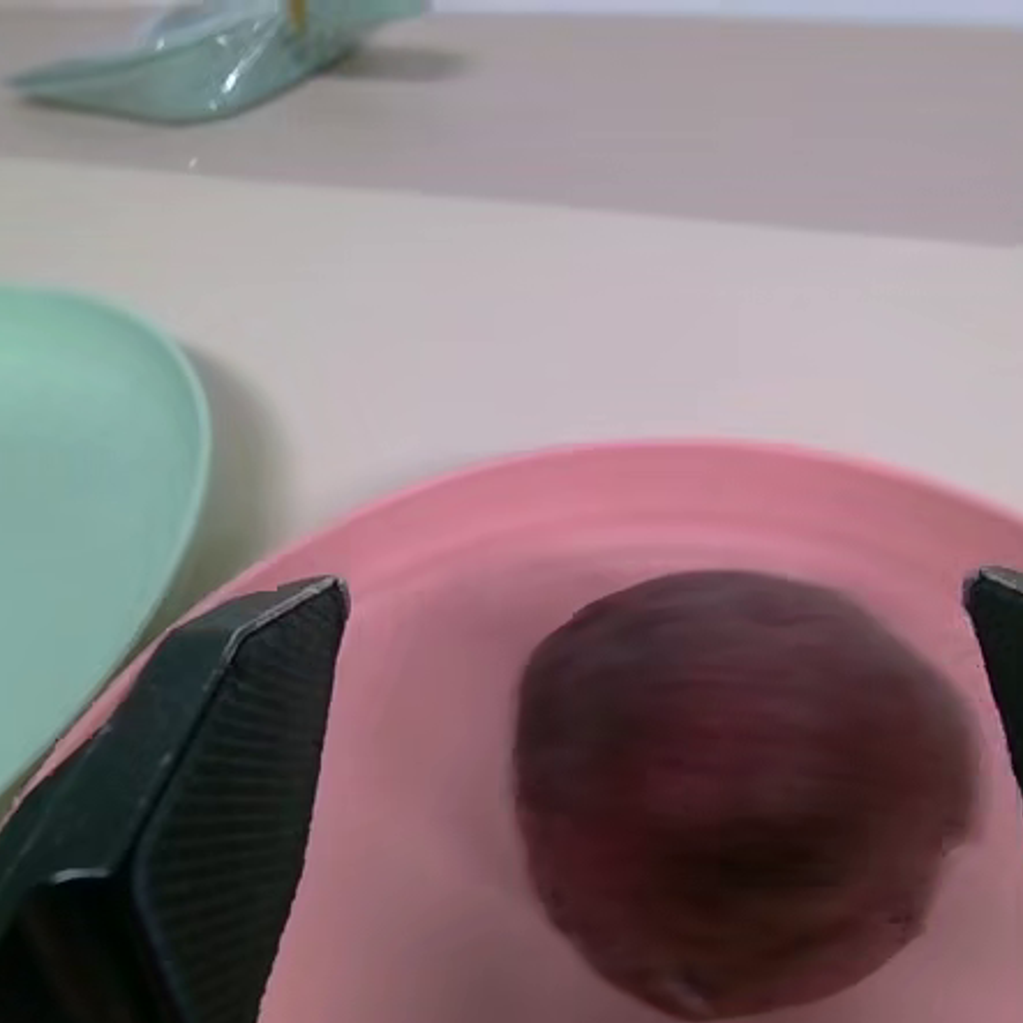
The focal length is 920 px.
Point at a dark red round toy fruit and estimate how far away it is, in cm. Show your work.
Position in the image: (740, 783)
Edge pixels: (745, 571), (745, 1014)
Apparent size = 1014 - 571 = 443 px
True size ~ 5.4 cm
Depth = focal length * true size / apparent size = 920 * 5.4 / 443 = 11.2 cm
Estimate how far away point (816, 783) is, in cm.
10.3
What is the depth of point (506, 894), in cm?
12.3
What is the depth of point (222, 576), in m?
0.19
